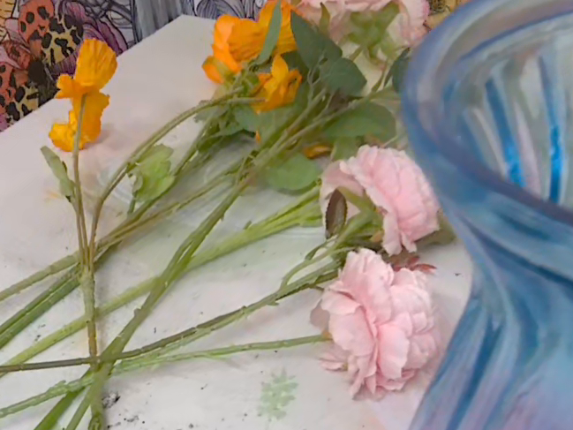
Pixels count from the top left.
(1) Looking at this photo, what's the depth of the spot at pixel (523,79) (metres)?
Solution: Approximately 0.152 metres.
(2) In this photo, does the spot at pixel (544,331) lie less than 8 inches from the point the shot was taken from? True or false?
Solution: true
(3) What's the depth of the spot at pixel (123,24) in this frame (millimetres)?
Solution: Depth: 828 millimetres.
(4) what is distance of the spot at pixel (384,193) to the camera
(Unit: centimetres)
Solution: Approximately 38.5 centimetres.
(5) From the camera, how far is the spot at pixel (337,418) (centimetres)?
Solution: I'd say 32.7 centimetres.
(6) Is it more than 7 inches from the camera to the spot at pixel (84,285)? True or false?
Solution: true
